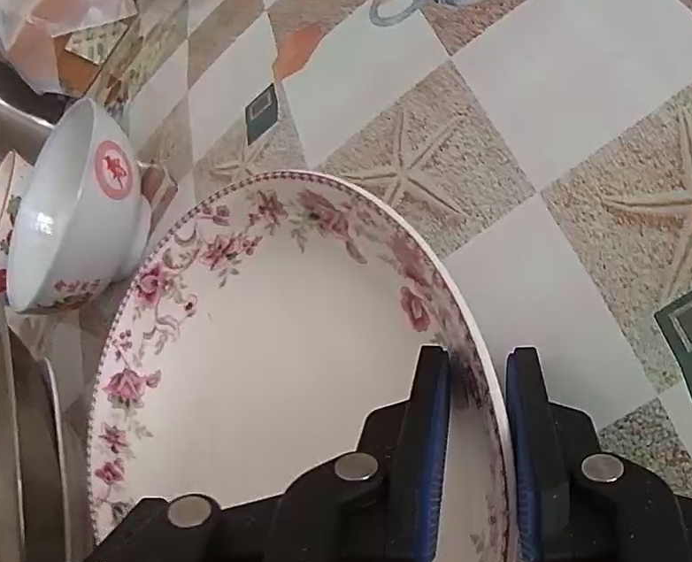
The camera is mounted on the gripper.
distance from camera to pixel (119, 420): 20.4 centimeters
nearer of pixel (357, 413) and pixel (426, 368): pixel (426, 368)
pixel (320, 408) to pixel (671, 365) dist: 9.9 centimeters
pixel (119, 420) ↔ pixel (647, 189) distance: 20.4 centimeters
